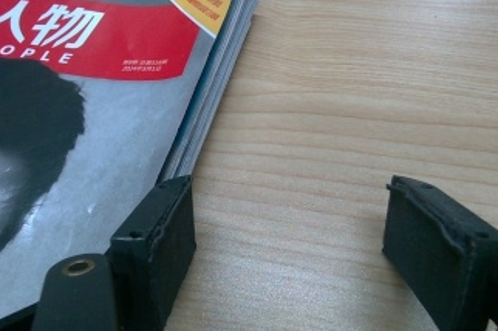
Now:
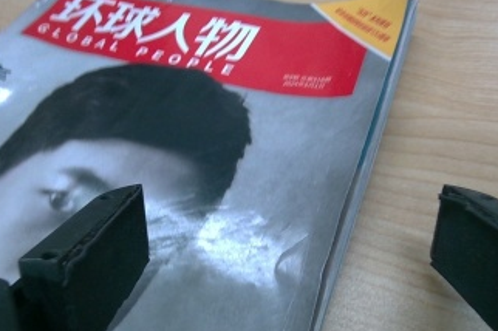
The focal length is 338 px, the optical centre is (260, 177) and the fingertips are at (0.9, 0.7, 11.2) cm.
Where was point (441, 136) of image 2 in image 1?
[278, 110]
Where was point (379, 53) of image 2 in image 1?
[208, 31]
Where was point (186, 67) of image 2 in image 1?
[20, 57]
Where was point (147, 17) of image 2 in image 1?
out of view
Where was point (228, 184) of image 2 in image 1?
[55, 178]
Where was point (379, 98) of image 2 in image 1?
[201, 75]
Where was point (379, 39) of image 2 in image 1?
[211, 18]
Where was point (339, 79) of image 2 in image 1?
[173, 61]
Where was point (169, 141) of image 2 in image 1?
out of view
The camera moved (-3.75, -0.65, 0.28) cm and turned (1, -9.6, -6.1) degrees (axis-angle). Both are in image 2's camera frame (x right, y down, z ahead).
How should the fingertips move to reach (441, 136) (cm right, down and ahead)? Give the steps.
Match in image 1: (278, 110)
Lens distortion: small
Without the rotation = (278, 110) rotated by (-1, 9.6, 6.1) degrees = (343, 120)
Parallax in x = 343 - 441 = -98 px
Pixels from centre = 343 - 260 = 83 px
Depth = (focal length * move right - pixels from centre * move ahead) / parallax = (338 * (-3.75) - 83 * 0.28) / (-98) = (-1267.5 - 23.24) / (-98) = -1290.74 / (-98) = 13.2 cm
Right of the camera = (x - centre x) * depth / focal length = (441 - 260) * 13.2 / 338 = 7.1 cm
Down from the camera = (y - centre y) * depth / focal length = (136 - 177) * 13.2 / 338 = -1.6 cm
Offset = (right, down, depth) - fingertips = (7.1, -1.6, 13.2) - (0.9, 0.7, 11.2) = (6.2, -2.3, 2.0) cm
Would closing now pinch that exact spot? no
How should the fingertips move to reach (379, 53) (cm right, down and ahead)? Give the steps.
Match in image 1: (208, 31)
Lens distortion: small
Without the rotation = (208, 31) rotated by (-1, 9.6, 6.1) degrees = (280, 37)
Parallax in x = 280 - 379 = -99 px
Pixels from centre = 280 - 260 = 20 px
Depth = (focal length * move right - pixels from centre * move ahead) / parallax = (338 * (-3.75) - 20 * 0.28) / (-99) = (-1267.5 - 5.6) / (-99) = -1273.1 / (-99) = 12.9 cm
Right of the camera = (x - centre x) * depth / focal length = (379 - 260) * 12.9 / 338 = 4.5 cm
Down from the camera = (y - centre y) * depth / focal length = (53 - 177) * 12.9 / 338 = -4.7 cm
Offset = (right, down, depth) - fingertips = (4.5, -4.7, 12.9) - (0.9, 0.7, 11.2) = (3.6, -5.4, 1.7) cm
Would closing now pinch that exact spot? no
